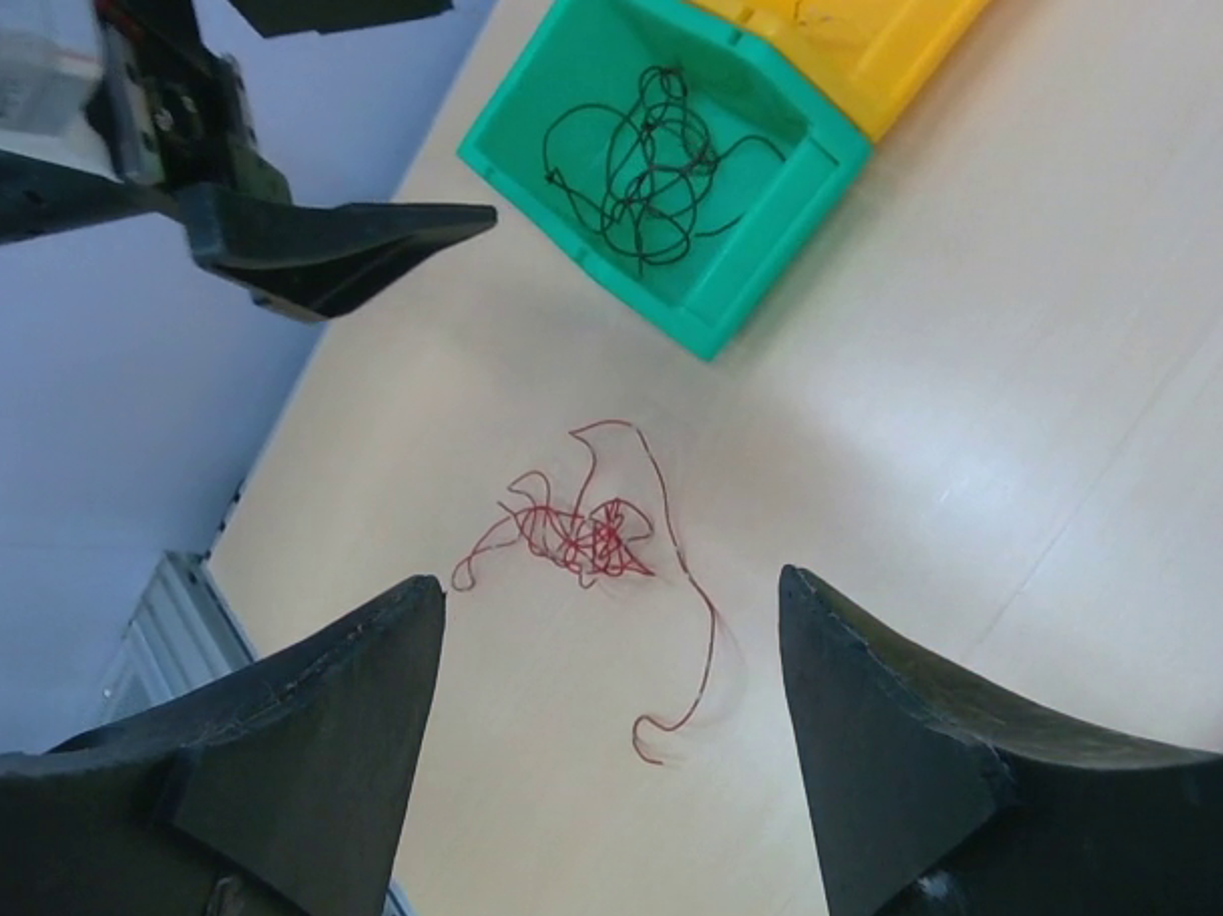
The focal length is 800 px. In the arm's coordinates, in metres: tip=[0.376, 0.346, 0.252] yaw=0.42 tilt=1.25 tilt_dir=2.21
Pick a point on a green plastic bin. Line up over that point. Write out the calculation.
Green plastic bin: pixel (589, 51)
Going straight down, the gripper lands at: (924, 668)
Gap right in the picture: about -0.114 m
Gap up in the picture: about 0.320 m
Picture right, in the arm's axes = (cos(yaw), sin(yaw)) = (cos(0.42), sin(0.42)) = (0.913, 0.408)
Picture up, in the arm's axes = (-sin(yaw), cos(yaw)) = (-0.408, 0.913)
Move = gap right * picture right + gap up * picture up = -0.114 * (0.913, 0.408) + 0.320 * (-0.408, 0.913) = (-0.235, 0.246) m
Goal = tip + move = (0.376, 0.346) + (-0.235, 0.246) = (0.141, 0.592) m
Length of the move = sqrt((-0.235)^2 + 0.246^2) = 0.340 m
Lined up to begin with (within 0.02 m)? 0.340 >= 0.02, so no
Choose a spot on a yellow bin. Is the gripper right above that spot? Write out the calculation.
Yellow bin: pixel (866, 51)
Going straight down, the gripper lands at: (924, 668)
Gap right in the picture: about 0.025 m (measured in the arm's xy plane; from this camera angle, the point appears left of the landing spot)
Gap up in the picture: about 0.249 m
Picture right, in the arm's axes = (cos(yaw), sin(yaw)) = (cos(0.42), sin(0.42)) = (0.913, 0.408)
Picture up, in the arm's axes = (-sin(yaw), cos(yaw)) = (-0.408, 0.913)
Move = gap right * picture right + gap up * picture up = 0.025 * (0.913, 0.408) + 0.249 * (-0.408, 0.913) = (-0.079, 0.238) m
Goal = tip + move = (0.376, 0.346) + (-0.079, 0.238) = (0.297, 0.584) m
Length of the move = sqrt((-0.079)^2 + 0.238^2) = 0.251 m
Lined up (within 0.02 m)? 0.251 >= 0.02, so no
